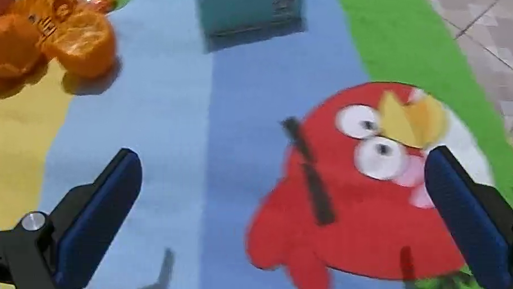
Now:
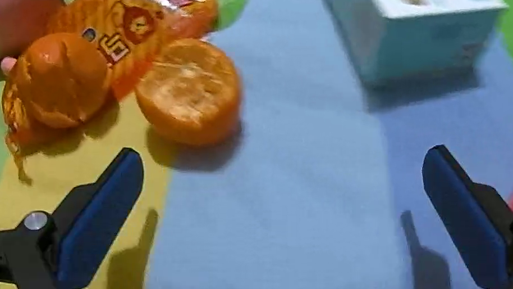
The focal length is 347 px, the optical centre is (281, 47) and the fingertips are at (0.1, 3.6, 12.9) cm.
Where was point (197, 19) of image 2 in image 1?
[100, 3]
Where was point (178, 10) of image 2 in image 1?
out of view
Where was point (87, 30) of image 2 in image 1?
[30, 16]
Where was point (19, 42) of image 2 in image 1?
out of view
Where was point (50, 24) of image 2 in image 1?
[6, 15]
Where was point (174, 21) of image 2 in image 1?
[85, 5]
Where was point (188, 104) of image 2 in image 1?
[79, 47]
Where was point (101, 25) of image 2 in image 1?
[38, 12]
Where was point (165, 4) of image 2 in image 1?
out of view
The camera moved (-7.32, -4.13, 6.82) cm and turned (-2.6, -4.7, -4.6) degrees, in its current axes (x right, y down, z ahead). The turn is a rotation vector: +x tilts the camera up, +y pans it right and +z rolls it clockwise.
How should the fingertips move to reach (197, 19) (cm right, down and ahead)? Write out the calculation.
Same point in image 1: (100, 3)
Lens distortion: too large to triangulate
Depth ≈ 18.7 cm
Right of the camera = (x - centre x) × depth / focal length = (197 - 281) × 18.7 / 347 = -4.5 cm
Down from the camera = (y - centre y) × depth / focal length = (19 - 47) × 18.7 / 347 = -1.5 cm
Offset = (right, down, depth) - fingertips = (-4.5, -1.5, 18.7) - (0.1, 3.6, 12.9) = (-4.6, -5.1, 5.8) cm
Is that point where the fingertips would close? no
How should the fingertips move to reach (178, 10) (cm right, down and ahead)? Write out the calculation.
Same point in image 1: out of view, so can't triangulate
Depth ≈ 18.4 cm
Right of the camera = (x - centre x) × depth / focal length = (178 - 281) × 18.4 / 347 = -5.5 cm
Down from the camera = (y - centre y) × depth / focal length = (10 - 47) × 18.4 / 347 = -2.0 cm
Offset = (right, down, depth) - fingertips = (-5.5, -2.0, 18.4) - (0.1, 3.6, 12.9) = (-5.6, -5.6, 5.5) cm
Is that point where the fingertips would close? no
